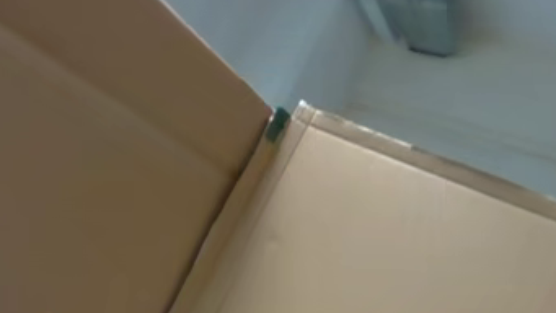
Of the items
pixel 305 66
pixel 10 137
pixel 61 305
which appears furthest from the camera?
pixel 305 66

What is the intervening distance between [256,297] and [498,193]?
1.411 feet

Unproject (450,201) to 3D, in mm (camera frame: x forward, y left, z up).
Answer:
(813, -275, -71)

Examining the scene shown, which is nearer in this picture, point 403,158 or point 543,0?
point 403,158

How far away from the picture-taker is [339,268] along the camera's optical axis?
0.858 m

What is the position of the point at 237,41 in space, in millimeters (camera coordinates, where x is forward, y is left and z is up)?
(2391, 172, 508)

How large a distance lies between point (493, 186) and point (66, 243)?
1.989 feet

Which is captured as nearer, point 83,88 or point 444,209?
point 83,88

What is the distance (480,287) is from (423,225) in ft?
0.421

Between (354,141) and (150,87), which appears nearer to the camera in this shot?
(150,87)

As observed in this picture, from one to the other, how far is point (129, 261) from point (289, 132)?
0.349 metres

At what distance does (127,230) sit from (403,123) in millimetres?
2211

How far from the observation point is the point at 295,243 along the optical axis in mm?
901

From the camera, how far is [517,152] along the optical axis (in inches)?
96.10

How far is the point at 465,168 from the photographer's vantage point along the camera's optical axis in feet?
2.675

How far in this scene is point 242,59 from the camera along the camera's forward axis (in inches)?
96.05

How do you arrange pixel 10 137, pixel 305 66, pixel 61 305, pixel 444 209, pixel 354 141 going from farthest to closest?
1. pixel 305 66
2. pixel 354 141
3. pixel 444 209
4. pixel 61 305
5. pixel 10 137

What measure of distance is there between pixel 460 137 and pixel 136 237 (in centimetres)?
215.0

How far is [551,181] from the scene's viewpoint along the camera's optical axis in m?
2.327

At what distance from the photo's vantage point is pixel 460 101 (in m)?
2.655

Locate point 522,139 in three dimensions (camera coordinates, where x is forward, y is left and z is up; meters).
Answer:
(2.447, -1.189, 0.084)

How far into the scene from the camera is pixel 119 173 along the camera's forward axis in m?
0.728

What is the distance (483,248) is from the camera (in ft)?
2.524
